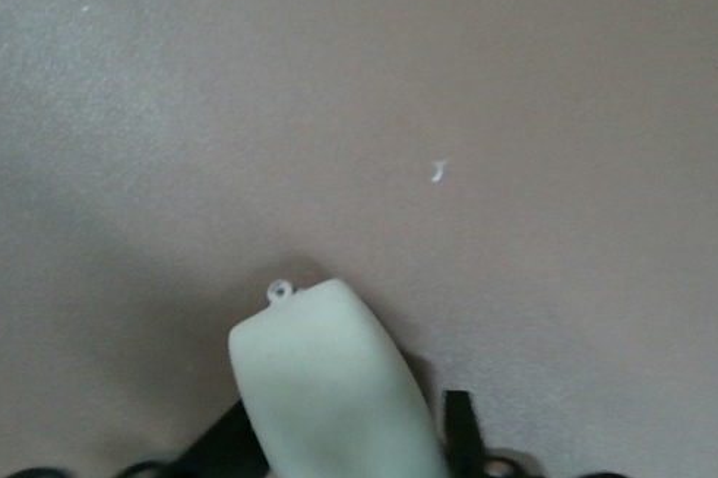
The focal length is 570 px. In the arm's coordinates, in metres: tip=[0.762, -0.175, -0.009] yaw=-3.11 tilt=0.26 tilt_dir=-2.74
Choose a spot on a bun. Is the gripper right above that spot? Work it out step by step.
Bun: pixel (337, 417)
Spot straight below the gripper: (353, 441)
Offset right in the image: about -0.009 m
Offset up in the image: about 0.019 m
Image right, in the arm's axes = (cos(yaw), sin(yaw)) = (cos(-3.11), sin(-3.11)) = (-1.000, -0.032)
Image up, in the arm's axes = (-sin(yaw), cos(yaw)) = (0.032, -1.000)
Move = offset right * image right + offset up * image up = -0.009 * (-1.000, -0.032) + 0.019 * (0.032, -1.000) = (0.010, -0.019) m
Target = tip + move = (0.762, -0.175) + (0.010, -0.019) = (0.772, -0.194) m
Distance to move = sqrt(0.010^2 + (-0.019)^2) = 0.021 m
Lined up (within 0.02 m)? 0.021 >= 0.02, so no
